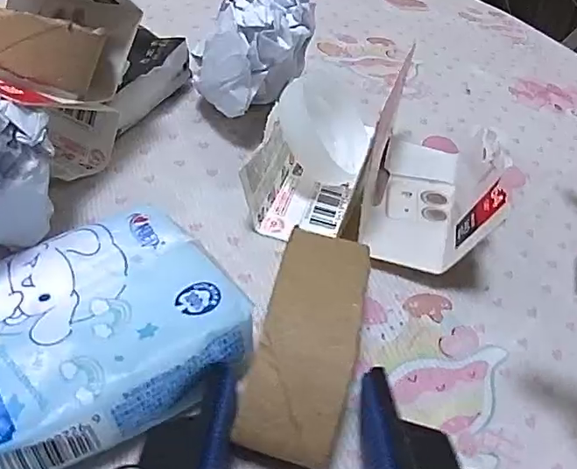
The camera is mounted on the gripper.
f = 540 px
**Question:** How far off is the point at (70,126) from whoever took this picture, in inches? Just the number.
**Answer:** 6.1

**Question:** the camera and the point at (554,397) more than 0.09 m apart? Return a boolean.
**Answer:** true

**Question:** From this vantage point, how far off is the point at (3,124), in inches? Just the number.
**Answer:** 4.8

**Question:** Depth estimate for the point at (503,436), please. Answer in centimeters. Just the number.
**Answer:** 12.8

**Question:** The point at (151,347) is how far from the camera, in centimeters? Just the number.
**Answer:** 11.1

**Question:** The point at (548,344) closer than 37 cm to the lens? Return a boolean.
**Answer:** true

